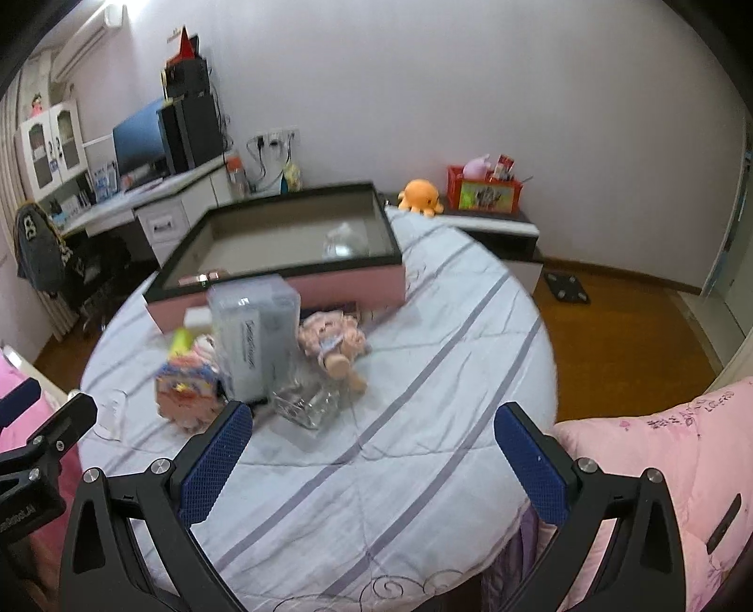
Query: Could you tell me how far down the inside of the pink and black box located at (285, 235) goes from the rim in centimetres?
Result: 5.2
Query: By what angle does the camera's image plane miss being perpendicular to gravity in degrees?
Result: 49
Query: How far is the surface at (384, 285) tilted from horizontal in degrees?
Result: 87
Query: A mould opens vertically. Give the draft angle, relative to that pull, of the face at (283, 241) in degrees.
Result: 89
